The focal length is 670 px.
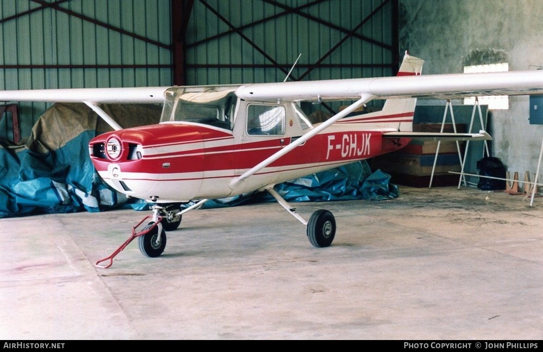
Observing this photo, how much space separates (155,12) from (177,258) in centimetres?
894

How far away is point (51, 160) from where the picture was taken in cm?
1101

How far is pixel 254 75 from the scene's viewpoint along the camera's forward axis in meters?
15.4

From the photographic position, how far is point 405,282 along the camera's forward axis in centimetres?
587

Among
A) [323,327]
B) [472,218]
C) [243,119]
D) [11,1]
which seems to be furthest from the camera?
[11,1]

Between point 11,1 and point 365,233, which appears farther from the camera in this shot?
point 11,1

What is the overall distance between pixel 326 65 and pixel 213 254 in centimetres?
962

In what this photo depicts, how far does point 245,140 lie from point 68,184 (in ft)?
14.9

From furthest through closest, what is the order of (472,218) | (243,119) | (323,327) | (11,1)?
1. (11,1)
2. (472,218)
3. (243,119)
4. (323,327)

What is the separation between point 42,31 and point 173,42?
2.73 m

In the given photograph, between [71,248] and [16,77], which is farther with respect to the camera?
[16,77]

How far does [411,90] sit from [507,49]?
6.68 meters

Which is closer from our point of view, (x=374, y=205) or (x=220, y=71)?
(x=374, y=205)

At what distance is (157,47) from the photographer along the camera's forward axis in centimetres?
1472

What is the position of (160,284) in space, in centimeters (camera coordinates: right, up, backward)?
(-98, -96, -595)

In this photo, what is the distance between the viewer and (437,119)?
47.1 feet

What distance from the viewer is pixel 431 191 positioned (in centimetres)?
1255

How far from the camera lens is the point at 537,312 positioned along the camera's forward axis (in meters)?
4.91

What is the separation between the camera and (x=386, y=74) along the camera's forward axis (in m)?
16.4

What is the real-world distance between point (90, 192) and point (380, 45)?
8726 mm

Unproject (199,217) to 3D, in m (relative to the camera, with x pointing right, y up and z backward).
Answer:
(-1.06, -0.60, -9.77)

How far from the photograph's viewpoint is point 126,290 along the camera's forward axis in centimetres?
573

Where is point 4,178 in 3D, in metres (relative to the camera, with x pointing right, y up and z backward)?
(-4.18, -0.03, -10.47)
